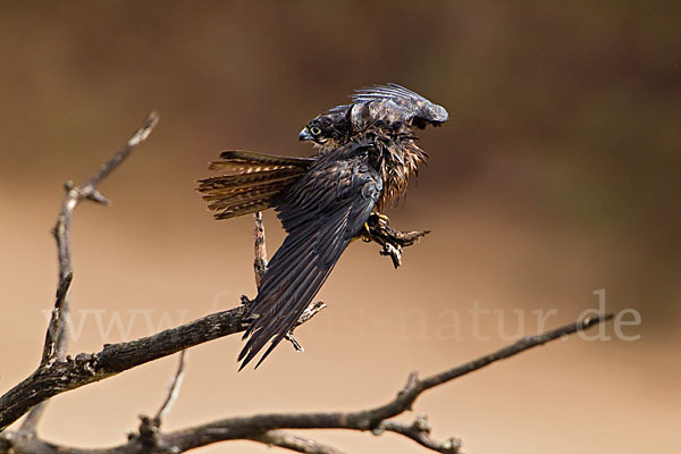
[request] Before I go further, how long is the dark brown falcon at pixel (320,195) in m?
[reply] 0.38
[request] Tell me how far into the scene the dark brown falcon at pixel (320,195) sits, measured from the camera. Give it in m.
[reply] 1.41
